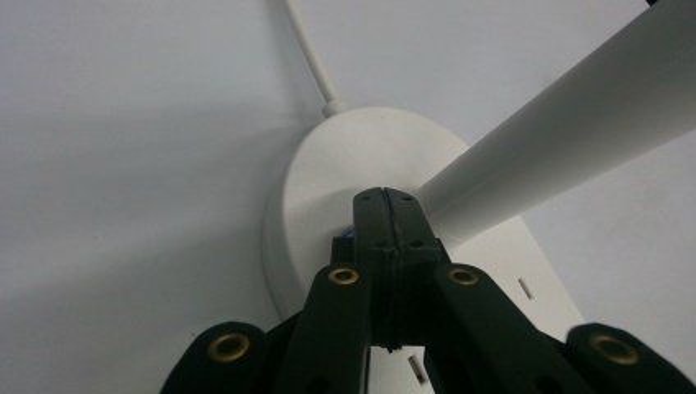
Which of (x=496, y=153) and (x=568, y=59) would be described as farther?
(x=568, y=59)

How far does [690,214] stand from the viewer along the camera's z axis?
285mm

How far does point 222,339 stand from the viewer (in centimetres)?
5.8

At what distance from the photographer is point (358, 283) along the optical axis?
0.226 feet

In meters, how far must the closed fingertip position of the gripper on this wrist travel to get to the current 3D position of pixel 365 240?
0.04

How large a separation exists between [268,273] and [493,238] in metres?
0.09

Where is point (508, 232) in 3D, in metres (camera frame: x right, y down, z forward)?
(0.064, 0.014, 0.143)

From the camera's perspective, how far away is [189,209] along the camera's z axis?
0.409ft

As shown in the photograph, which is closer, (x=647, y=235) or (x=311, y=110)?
(x=311, y=110)

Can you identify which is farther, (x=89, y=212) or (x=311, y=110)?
(x=311, y=110)

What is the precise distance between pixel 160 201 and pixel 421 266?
93 mm

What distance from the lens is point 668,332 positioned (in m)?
0.21

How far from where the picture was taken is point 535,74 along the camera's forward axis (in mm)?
275

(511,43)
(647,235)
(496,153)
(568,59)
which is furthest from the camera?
(568,59)

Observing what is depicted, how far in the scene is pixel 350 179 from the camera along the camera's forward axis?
0.12 m

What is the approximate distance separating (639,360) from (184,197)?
0.13 m

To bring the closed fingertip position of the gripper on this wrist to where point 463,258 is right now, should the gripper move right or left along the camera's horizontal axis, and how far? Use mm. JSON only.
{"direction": "right", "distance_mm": 27}

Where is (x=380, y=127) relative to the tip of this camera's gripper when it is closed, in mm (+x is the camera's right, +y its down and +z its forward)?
(3, -34, 24)

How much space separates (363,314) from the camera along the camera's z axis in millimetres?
61

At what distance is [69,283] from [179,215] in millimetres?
35

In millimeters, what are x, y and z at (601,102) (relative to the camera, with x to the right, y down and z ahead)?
(46, -17, 63)

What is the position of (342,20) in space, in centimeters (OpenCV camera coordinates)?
(-0.3, -10.2, 20.5)

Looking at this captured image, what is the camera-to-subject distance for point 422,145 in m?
0.14

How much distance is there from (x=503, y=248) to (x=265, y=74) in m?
0.13

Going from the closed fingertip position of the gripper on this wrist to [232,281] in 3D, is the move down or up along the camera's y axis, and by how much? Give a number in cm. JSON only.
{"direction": "down", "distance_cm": 2.1}

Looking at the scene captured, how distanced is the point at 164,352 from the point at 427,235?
3.34 inches

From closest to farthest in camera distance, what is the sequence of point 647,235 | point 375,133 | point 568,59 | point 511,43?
point 375,133 → point 647,235 → point 511,43 → point 568,59
